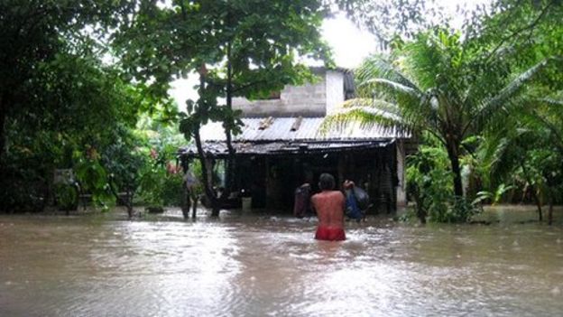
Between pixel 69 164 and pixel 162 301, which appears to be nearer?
pixel 162 301

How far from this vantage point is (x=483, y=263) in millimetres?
7672

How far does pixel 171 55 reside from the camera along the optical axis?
13.5m

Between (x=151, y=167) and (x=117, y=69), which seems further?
(x=151, y=167)

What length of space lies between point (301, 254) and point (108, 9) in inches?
330

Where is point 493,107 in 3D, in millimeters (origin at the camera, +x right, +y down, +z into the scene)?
(5147, -1251, 14602)

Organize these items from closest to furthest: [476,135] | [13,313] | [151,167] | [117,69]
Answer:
[13,313] < [117,69] < [476,135] < [151,167]

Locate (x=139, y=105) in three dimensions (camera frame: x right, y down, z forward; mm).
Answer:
(-4158, -1558, 17562)

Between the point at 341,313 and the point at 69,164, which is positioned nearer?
the point at 341,313

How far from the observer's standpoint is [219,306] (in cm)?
500

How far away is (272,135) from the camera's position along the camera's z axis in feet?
65.4

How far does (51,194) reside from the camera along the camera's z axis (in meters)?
20.5

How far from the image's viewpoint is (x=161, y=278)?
20.9 feet

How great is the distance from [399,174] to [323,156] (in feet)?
16.0

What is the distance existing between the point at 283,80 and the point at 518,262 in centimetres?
897

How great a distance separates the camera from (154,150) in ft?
91.7

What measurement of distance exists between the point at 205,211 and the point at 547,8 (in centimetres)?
1469

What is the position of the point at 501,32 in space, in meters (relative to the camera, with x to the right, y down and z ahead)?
(3.15, -1.81, 8.60)

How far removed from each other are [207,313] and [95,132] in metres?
14.9

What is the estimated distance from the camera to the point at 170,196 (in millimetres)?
24141

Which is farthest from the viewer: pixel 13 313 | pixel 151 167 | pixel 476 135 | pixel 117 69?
pixel 151 167

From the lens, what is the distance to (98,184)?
17203mm

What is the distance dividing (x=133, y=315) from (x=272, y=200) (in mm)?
16503
